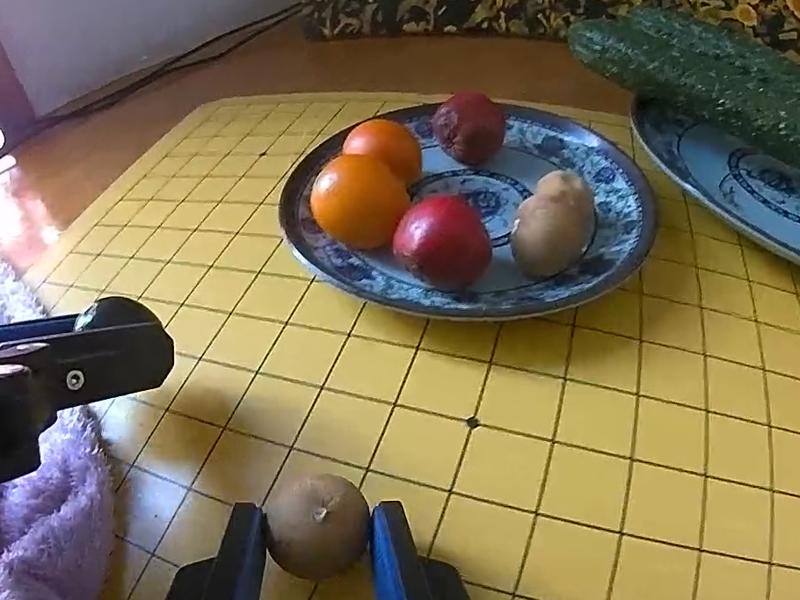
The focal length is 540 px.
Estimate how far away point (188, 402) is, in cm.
17.4
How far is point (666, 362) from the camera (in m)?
0.145
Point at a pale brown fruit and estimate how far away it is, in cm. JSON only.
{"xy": [553, 225], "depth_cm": 15.4}
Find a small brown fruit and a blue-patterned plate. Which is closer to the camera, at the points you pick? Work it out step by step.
Small brown fruit: at (317, 525), depth ≈ 11.2 cm
Blue-patterned plate: at (619, 247), depth ≈ 16.6 cm
Depths: 11.2 < 16.6
Closer: small brown fruit
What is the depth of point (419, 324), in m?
0.174
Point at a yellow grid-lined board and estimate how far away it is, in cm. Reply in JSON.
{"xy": [628, 422], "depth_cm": 13.6}
